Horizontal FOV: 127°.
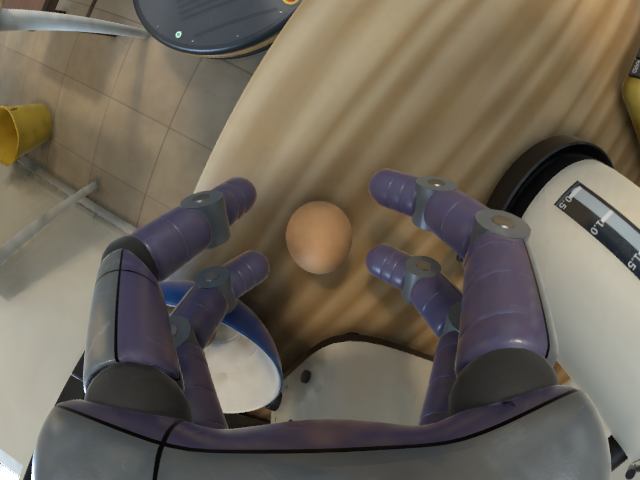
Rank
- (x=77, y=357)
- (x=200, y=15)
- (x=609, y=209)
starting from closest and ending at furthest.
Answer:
(x=609, y=209)
(x=200, y=15)
(x=77, y=357)

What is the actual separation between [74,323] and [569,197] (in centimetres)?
117.8

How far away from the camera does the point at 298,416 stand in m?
0.222

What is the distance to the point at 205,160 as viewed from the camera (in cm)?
106.0

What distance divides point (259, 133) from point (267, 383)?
0.200 metres

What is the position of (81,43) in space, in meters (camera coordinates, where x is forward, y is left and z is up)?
(0.732, 1.031, 0.850)

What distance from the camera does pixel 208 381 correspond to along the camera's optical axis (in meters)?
0.092

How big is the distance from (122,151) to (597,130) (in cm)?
142.5

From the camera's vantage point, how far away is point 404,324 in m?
0.267

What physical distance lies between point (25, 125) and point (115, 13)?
61.2 centimetres

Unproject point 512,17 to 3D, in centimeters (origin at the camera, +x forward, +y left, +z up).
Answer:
(12.8, -13.6, 15.7)

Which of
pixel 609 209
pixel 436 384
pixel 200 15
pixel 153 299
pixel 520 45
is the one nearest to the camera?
pixel 153 299

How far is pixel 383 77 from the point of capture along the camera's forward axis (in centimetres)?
15.8

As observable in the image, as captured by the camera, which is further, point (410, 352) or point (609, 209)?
point (410, 352)

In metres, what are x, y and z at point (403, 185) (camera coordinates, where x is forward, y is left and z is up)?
(0.124, -0.037, 0.024)

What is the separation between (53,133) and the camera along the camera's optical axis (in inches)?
36.07

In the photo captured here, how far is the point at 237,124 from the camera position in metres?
0.171

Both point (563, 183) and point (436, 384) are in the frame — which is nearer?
point (436, 384)

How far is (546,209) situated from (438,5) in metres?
0.152

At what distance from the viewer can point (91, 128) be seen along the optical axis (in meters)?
0.938

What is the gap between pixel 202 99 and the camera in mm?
937

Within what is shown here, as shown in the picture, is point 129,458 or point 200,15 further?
point 200,15

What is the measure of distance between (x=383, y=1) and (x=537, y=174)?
16.5cm
